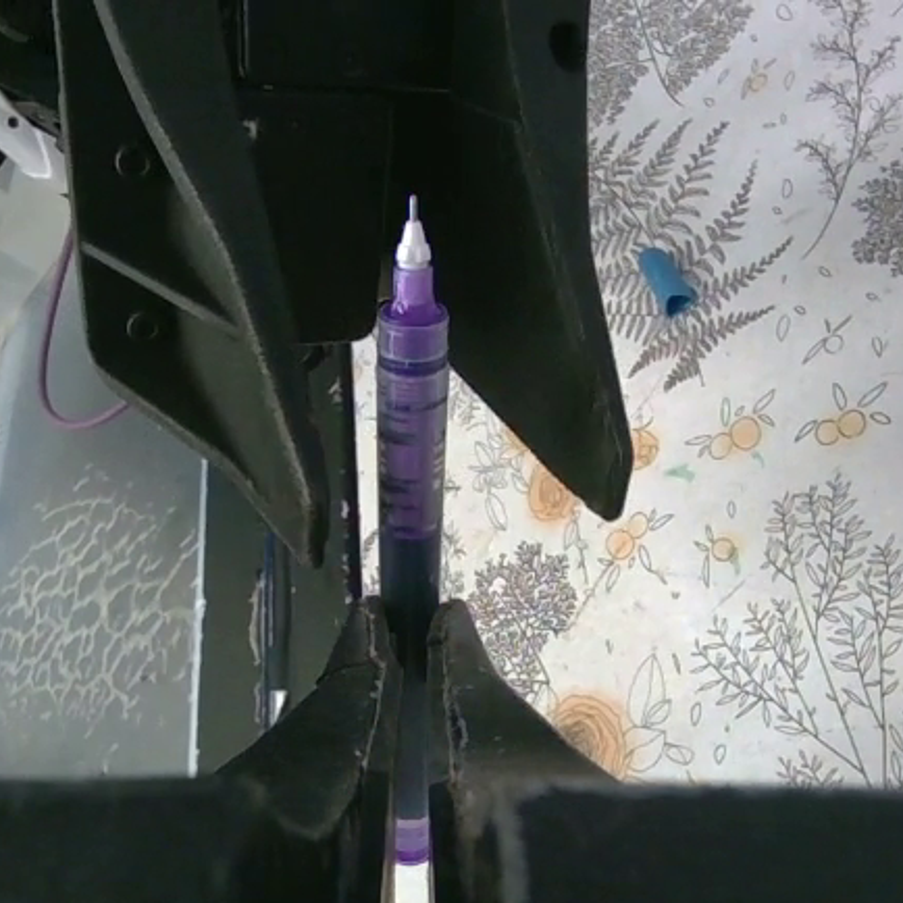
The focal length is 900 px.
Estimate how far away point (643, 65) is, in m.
0.416
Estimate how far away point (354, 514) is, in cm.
45.9
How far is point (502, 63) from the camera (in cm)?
15.0
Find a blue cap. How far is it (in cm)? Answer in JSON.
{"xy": [675, 292], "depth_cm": 35.2}
